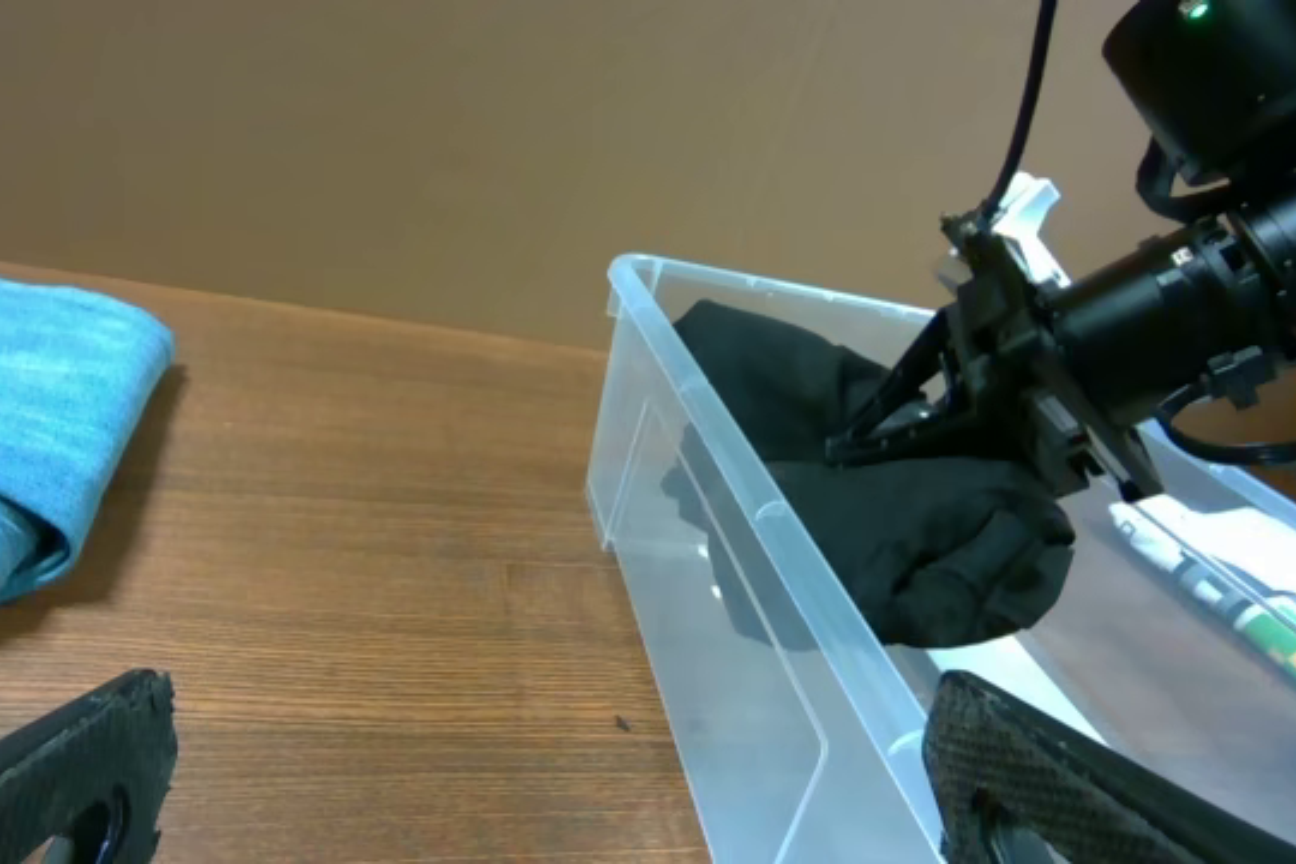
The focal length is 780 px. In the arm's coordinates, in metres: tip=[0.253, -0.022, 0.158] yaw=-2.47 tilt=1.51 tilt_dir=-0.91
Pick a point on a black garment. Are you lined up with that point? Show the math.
Black garment: at (903, 490)
Where the gripper would land if lowered straight down: below the image
Gap right in the image: about 0.132 m
Gap up in the image: about 0.155 m
Image right, in the arm's axes = (cos(yaw), sin(yaw)) = (cos(-2.47), sin(-2.47)) = (-0.783, -0.622)
Image up, in the arm's axes = (-sin(yaw), cos(yaw)) = (0.622, -0.783)
Move = gap right * image right + gap up * image up = 0.132 * (-0.783, -0.622) + 0.155 * (0.622, -0.783) = (-0.007, -0.203) m
New position = tip + move = (0.253, -0.022) + (-0.007, -0.203) = (0.246, -0.225) m
Distance to move = sqrt((-0.007)^2 + (-0.203)^2) = 0.203 m
Lined up (within 0.02 m)? 0.203 >= 0.02, so no
